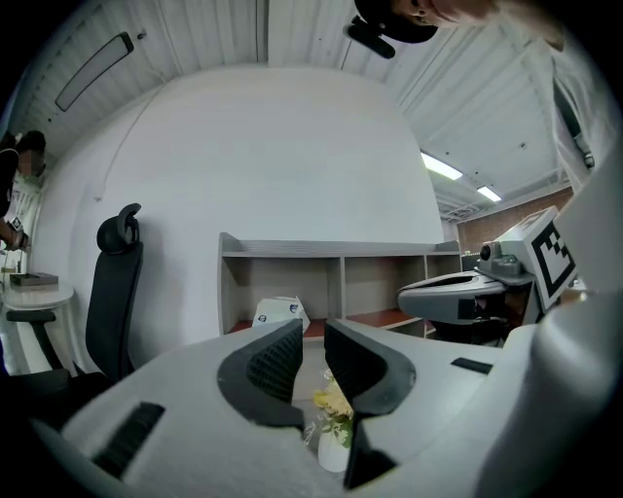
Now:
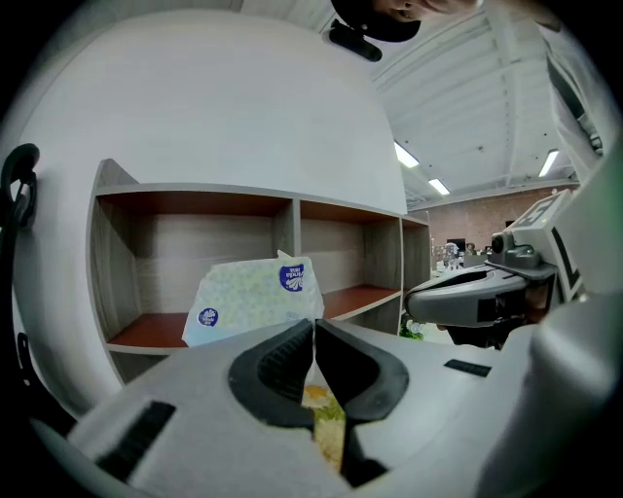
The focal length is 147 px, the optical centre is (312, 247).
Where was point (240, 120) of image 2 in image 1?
[300, 189]
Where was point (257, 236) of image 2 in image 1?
[318, 273]
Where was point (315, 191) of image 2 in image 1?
[359, 237]
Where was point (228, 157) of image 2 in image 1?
[296, 219]
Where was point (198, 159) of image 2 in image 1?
[276, 222]
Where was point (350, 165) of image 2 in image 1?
[385, 209]
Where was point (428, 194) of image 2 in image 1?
[480, 202]
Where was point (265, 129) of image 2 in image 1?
[318, 194]
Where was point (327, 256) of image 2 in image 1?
[368, 285]
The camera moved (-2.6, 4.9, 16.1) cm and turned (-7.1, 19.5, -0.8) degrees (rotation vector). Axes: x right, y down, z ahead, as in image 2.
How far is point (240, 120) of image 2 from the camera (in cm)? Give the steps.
Same point in image 1: (300, 189)
Lens distortion: too large to triangulate
Depth by eye ≈ 28.5 cm
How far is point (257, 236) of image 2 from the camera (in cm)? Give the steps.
Same point in image 1: (318, 273)
Lens distortion: small
With the camera's turn undone = (318, 273) rotated by (7.1, -19.5, 0.8) degrees = (267, 255)
Parallax in y = 255 - 236 = 19 px
Pixels from centre = 255 - 247 = 8 px
Depth = (focal length · move down - pixels from centre · move ahead) / parallax = (147 · 4.9 - 8 · 16.1) / 19 = (720.3 - 128.8) / 19 = 591.5 / 19 = 31.1 cm
